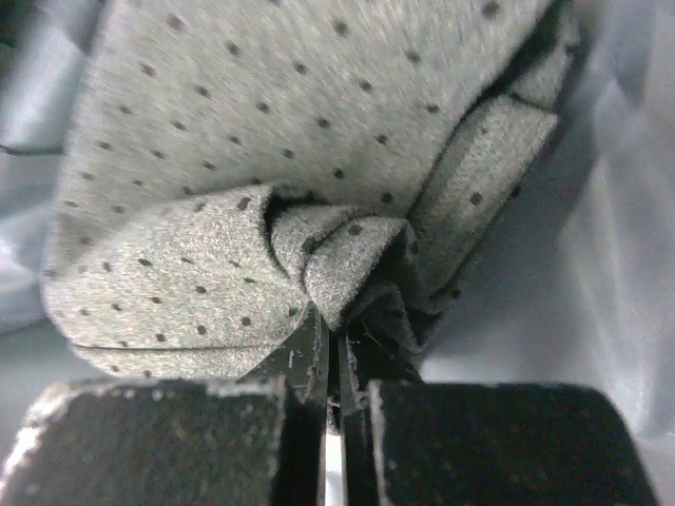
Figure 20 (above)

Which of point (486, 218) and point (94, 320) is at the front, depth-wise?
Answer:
point (486, 218)
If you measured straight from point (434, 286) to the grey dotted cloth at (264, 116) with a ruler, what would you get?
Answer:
around 9.0 cm
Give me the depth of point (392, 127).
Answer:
around 14.8 cm
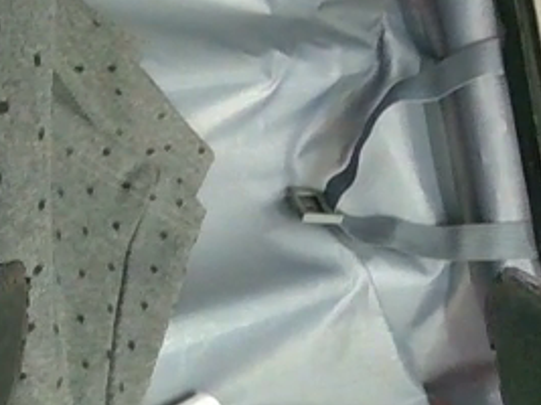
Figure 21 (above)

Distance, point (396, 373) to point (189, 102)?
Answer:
around 21.5 cm
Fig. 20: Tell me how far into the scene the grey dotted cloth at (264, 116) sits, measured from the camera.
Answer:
around 15.4 cm
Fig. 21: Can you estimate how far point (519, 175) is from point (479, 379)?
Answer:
around 13.6 cm
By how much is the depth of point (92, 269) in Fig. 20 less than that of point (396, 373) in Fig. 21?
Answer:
32.7 cm
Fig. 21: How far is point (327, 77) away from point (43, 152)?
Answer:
around 27.4 cm
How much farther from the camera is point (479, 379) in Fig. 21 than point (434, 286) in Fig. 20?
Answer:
36.1 cm
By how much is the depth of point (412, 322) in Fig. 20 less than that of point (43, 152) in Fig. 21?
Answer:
9.2 cm
